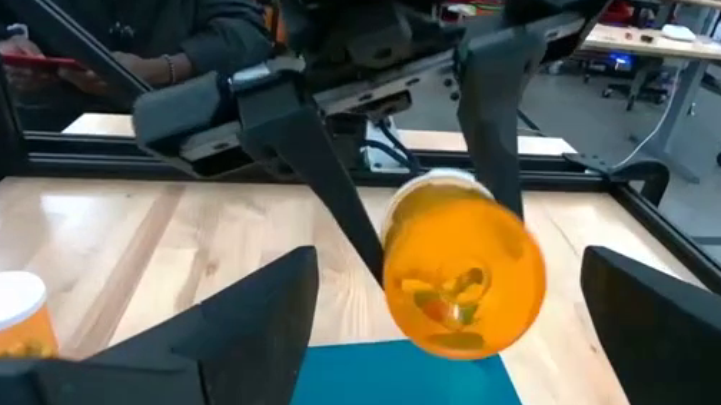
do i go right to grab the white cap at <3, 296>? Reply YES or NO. NO
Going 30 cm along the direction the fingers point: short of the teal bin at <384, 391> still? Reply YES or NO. NO
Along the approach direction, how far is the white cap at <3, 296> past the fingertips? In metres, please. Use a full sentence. Ignoring sideways offset, the white cap at <3, 296> is ahead of the fingertips along the approach axis by 0.131 m.
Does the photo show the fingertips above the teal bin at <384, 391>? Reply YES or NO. YES.
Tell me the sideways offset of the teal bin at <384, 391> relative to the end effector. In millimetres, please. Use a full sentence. The sideways correction needed to align the end effector with the teal bin at <384, 391> is 23 mm left.
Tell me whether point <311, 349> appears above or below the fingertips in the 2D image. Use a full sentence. Point <311, 349> appears below the fingertips in the 2D image.
